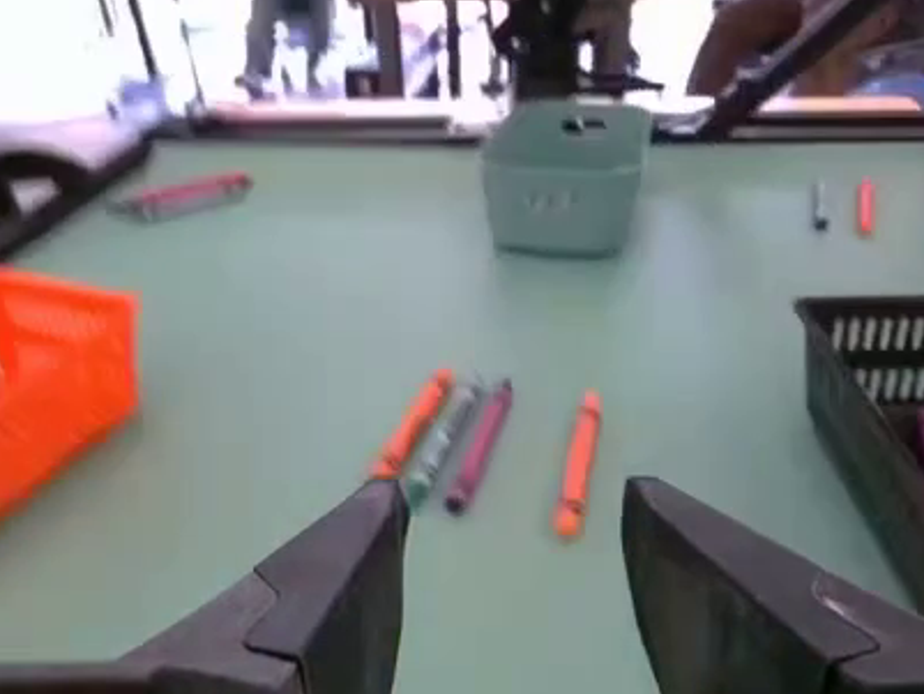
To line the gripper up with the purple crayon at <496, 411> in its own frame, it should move 1.3 cm to the right and 7.3 cm down.
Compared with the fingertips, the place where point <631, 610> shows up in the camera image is lower.
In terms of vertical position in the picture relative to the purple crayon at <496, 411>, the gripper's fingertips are further down.
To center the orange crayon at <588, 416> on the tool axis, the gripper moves 5.4 cm to the right and 7.3 cm down.
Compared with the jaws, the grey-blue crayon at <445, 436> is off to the left.
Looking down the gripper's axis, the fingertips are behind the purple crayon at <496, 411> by 22.3 cm.
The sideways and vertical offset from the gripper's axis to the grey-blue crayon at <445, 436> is 1.0 cm to the left and 7.9 cm down.
